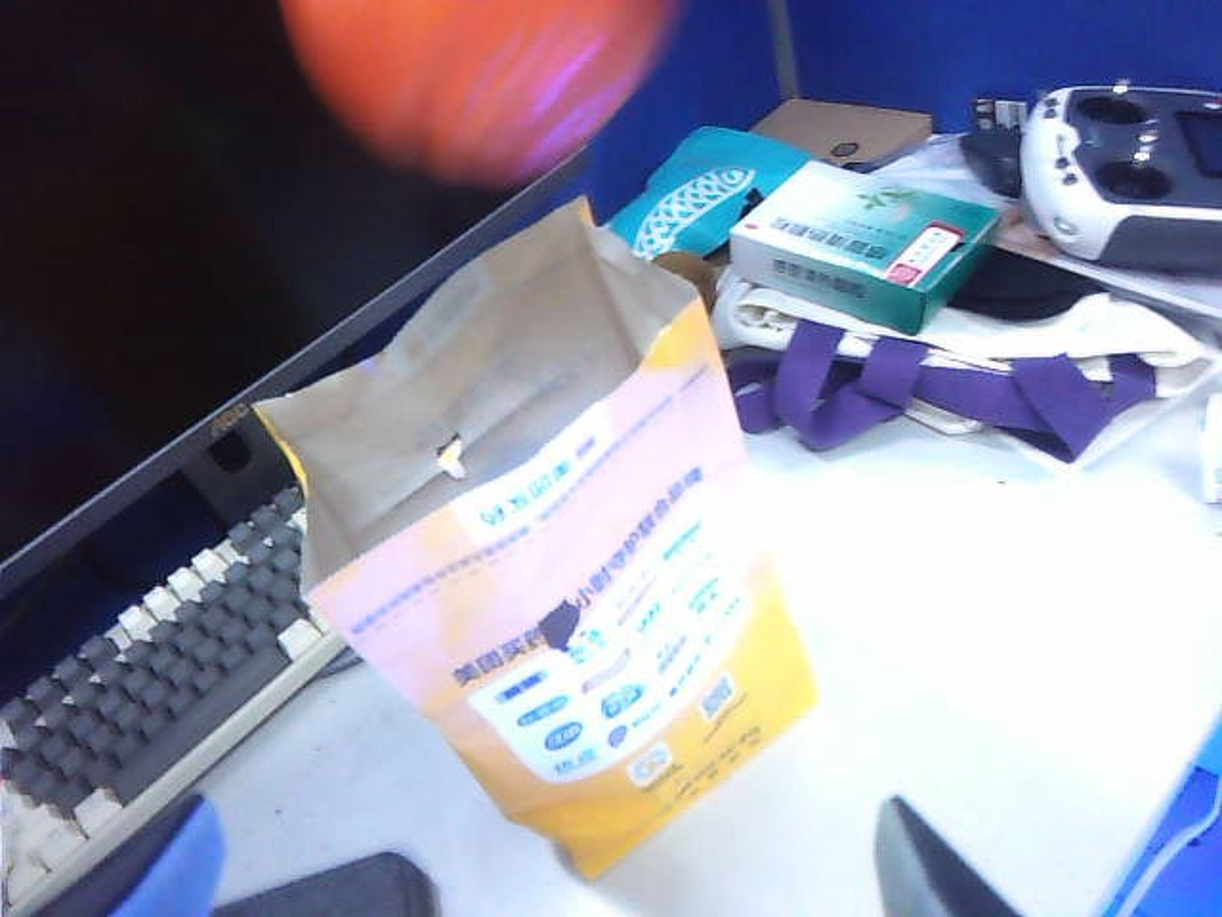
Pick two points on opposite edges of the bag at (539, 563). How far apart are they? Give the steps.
Real size ≈ 14.7 cm
Edges: (380, 671), (738, 431)
Apparent size = √((738 − 380)² + (671 − 431)²) = 431 px
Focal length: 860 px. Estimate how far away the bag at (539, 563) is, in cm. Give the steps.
Depth = focal length × real size ÷ apparent size = 860 × 14.7 ÷ 431 = 29.3 cm
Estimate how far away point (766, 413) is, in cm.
61.2
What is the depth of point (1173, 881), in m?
0.421
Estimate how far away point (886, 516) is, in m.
0.543
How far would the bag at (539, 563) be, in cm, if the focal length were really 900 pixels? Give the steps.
Depth = focal length × real size ÷ apparent size = 900 × 14.7 ÷ 431 = 30.7 cm
